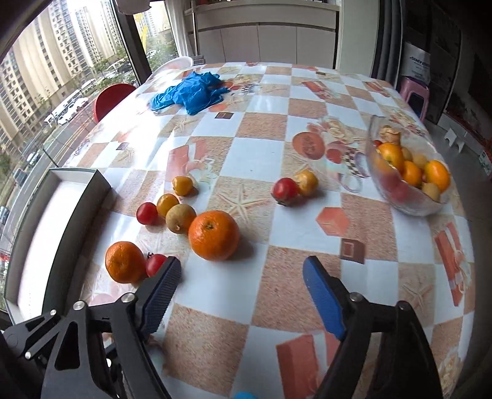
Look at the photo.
For a 20 millimetres opening, is the orange at (x=214, y=232) narrow enough?
Options: Yes | No
Answer: No
The small red tomato at (x=147, y=215) and the orange at (x=214, y=232): which is further from the camera?
Options: the small red tomato | the orange
Answer: the small red tomato
How far is the orange at (x=214, y=232) away from the small red tomato at (x=147, y=215)?
Options: 257 millimetres | 78 millimetres | 466 millimetres | 141 millimetres
Answer: 78 millimetres
